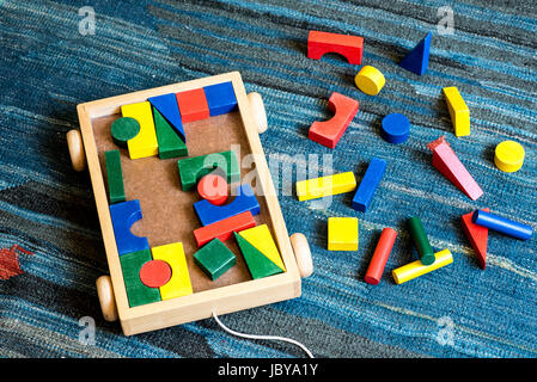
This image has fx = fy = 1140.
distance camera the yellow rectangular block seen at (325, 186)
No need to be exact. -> Along the camera's viewing axis, the yellow rectangular block seen at (325, 186) is 116 centimeters out.
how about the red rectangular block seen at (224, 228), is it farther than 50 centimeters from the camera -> yes
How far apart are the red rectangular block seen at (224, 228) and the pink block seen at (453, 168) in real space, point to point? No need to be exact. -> In the real scene, the red rectangular block seen at (224, 228) and the pink block seen at (453, 168) are separated by 25 centimeters, point to point.
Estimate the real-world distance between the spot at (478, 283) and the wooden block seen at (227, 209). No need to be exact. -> Going straight from the spot at (478, 283) to the wooden block seen at (227, 209) covers 26 centimeters.
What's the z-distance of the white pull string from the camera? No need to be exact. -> The distance between the camera and the white pull string comes out to 110 centimeters.
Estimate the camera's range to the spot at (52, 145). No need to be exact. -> The spot at (52, 145) sits 122 centimeters from the camera.
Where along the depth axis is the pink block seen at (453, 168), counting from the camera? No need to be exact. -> The distance between the lens and the pink block seen at (453, 168) is 117 centimeters.
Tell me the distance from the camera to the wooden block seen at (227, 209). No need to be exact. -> The distance between the lens and the wooden block seen at (227, 209) is 111 centimeters.
